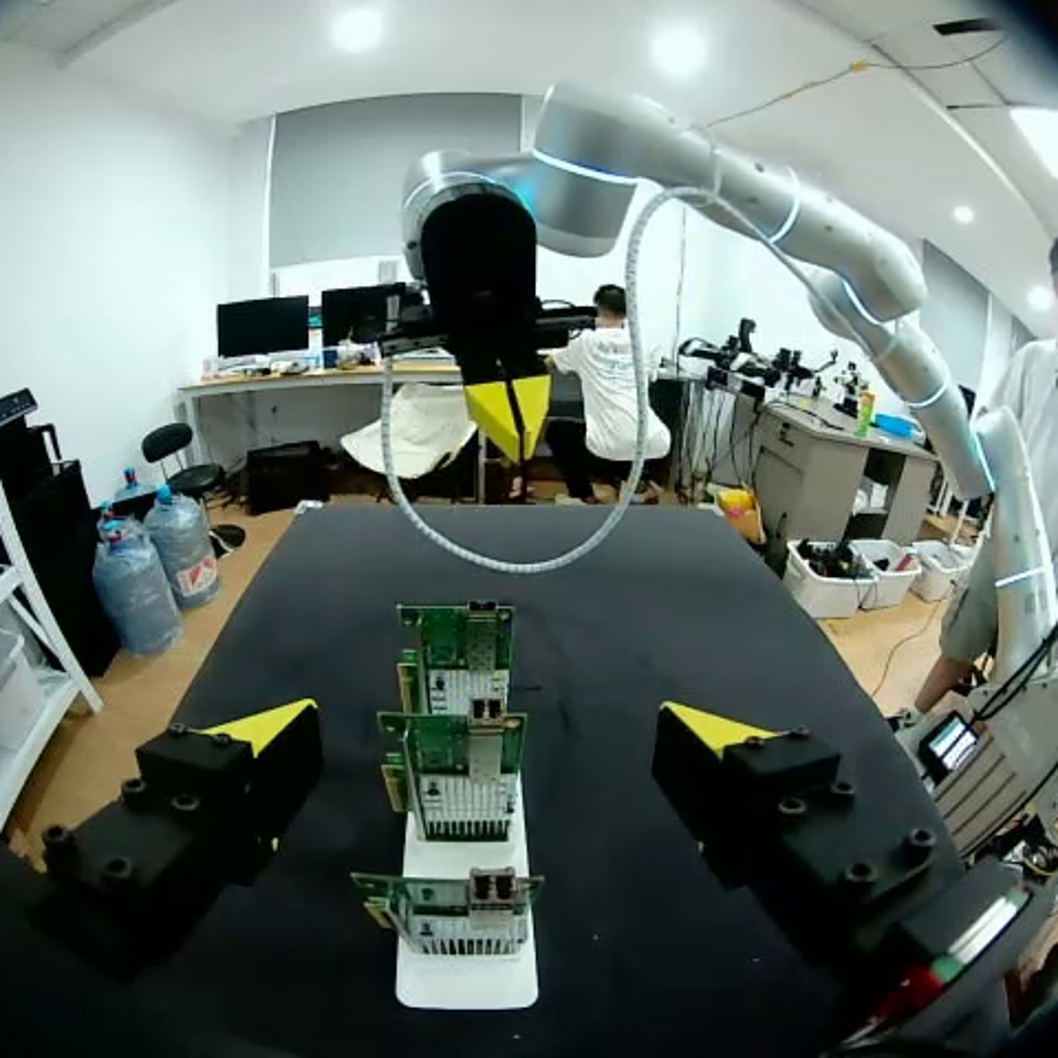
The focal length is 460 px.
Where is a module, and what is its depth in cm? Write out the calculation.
Pixel: (457, 666)
Opposite edges: (401, 661), (509, 657)
Apparent size = sqrt((509 - 401)^2 + (661 - 657)^2) = 108 px
Physical size: about 6.4 cm
Distance from the camera = focal length * physical size / apparent size = 460 * 6.4 / 108 = 27.3 cm
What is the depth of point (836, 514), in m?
1.67
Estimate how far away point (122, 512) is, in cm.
150.7
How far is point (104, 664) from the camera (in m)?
1.23
